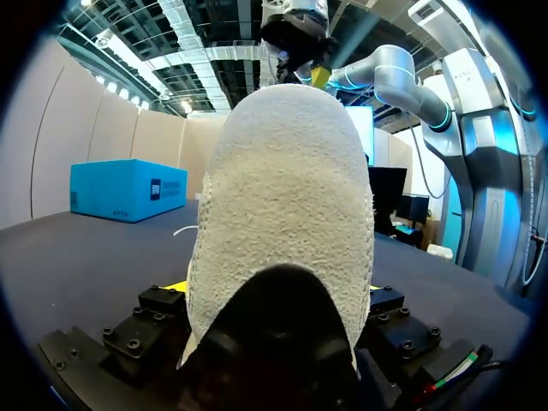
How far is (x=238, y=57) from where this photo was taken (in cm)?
274.2

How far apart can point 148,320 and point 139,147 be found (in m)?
2.654

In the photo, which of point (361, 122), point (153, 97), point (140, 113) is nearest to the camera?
point (361, 122)

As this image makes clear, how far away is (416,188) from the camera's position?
7.804ft

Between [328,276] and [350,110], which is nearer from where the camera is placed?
[328,276]

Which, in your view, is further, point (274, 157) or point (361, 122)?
point (361, 122)

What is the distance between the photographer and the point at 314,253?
52 mm

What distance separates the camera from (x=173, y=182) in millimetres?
528

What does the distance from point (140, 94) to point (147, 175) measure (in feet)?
20.086

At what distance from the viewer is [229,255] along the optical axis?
0.053 meters

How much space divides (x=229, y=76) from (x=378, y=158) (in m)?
4.390

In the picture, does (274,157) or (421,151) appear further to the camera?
(421,151)

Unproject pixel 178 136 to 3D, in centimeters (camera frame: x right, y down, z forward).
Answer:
(-139.7, -108.5, 227.6)

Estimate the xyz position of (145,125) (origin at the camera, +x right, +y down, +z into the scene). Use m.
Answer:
(-1.732, -1.144, 1.814)

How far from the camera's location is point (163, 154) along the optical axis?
2178mm

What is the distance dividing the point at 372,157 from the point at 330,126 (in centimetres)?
181.3

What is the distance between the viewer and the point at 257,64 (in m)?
3.472

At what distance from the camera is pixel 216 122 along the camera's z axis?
7.535ft

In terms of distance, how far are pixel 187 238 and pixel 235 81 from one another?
5499 mm

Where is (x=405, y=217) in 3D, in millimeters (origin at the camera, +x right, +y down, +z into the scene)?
(1864, 117, 2046)

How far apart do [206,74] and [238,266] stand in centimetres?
494.3

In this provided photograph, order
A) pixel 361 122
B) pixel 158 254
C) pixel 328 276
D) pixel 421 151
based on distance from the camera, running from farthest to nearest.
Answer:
pixel 421 151 > pixel 361 122 > pixel 158 254 > pixel 328 276

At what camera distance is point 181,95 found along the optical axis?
4297 mm
